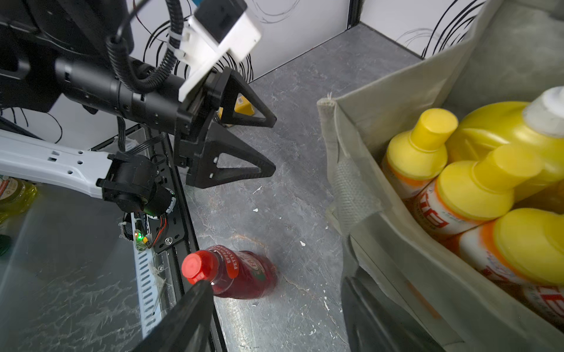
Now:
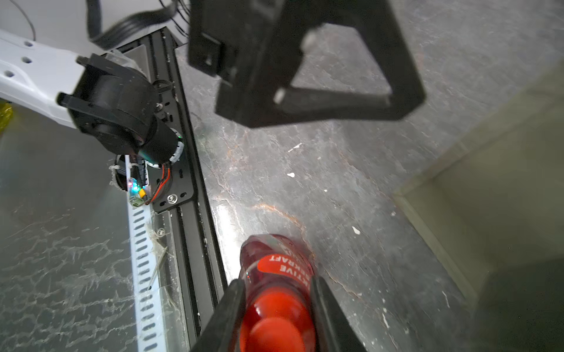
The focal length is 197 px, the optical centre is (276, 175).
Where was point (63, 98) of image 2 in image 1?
[99, 181]
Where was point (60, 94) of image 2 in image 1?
[98, 179]
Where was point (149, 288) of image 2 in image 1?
[153, 313]
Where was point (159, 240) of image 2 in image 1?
[159, 274]
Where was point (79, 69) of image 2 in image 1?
[109, 162]
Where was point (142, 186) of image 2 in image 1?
[145, 234]
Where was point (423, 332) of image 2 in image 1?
[351, 309]
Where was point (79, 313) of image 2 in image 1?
[96, 344]
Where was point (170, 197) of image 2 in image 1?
[167, 240]
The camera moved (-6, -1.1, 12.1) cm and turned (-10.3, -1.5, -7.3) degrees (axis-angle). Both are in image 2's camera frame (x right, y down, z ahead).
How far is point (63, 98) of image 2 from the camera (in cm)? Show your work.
Same point in image 1: (99, 181)
Lens distortion: small
With the camera's turn undone = (99, 181) rotated by (10.3, 1.5, 7.3) degrees = (107, 123)
Disparity in x = 107 - 63 = 44 px
Pixels from centre = 107 - 276 = -169 px
Depth = (focal length * move right - pixels from centre * move ahead) / disparity = (197 * (-6) - (-169) * 12.1) / 44 = (-1182 - (-2044.9)) / 44 = 862.9 / 44 = 19.6 cm
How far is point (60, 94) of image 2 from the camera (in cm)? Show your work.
Same point in image 1: (98, 179)
Lens distortion: small, but non-square pixels can throw off triangulation
Depth ≈ 19.2 cm
